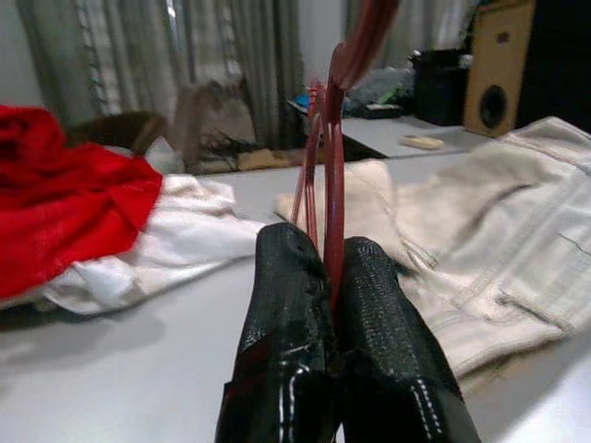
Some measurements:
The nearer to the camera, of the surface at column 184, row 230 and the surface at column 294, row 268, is the surface at column 294, row 268.
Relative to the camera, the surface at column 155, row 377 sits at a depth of 0.29 m.
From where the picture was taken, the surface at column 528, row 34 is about 0.88 m away.
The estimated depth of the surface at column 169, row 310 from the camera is 0.36 m.
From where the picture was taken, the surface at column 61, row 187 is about 0.40 m away.
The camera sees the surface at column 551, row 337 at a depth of 0.26 m.
